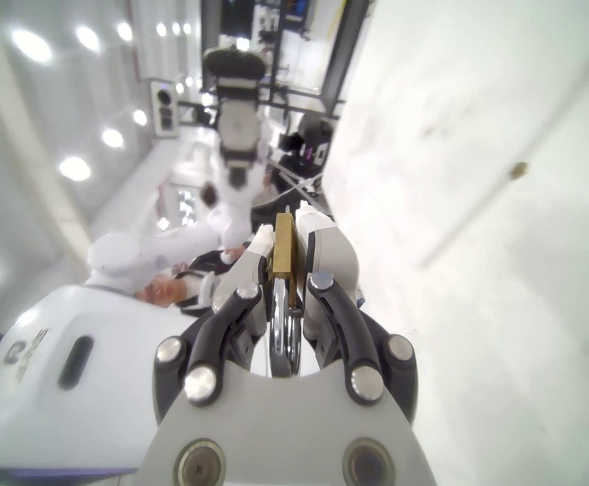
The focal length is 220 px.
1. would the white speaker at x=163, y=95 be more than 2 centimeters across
yes
